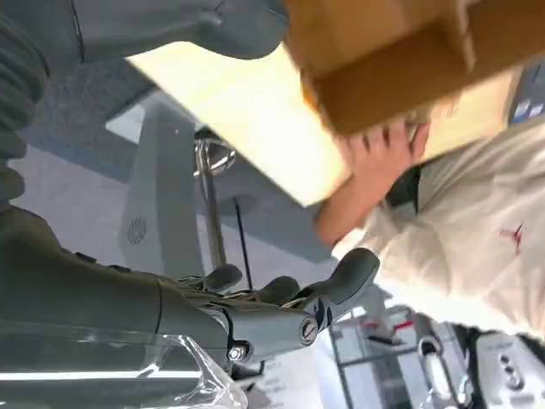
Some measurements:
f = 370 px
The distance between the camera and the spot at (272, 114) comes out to 43.5 centimeters.
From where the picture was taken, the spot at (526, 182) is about 69.5 centimeters away.
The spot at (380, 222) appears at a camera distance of 70.2 centimeters.
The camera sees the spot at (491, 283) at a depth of 64.6 centimeters.
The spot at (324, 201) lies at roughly 69.6 centimeters from the camera.
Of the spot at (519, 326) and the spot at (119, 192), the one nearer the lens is the spot at (519, 326).
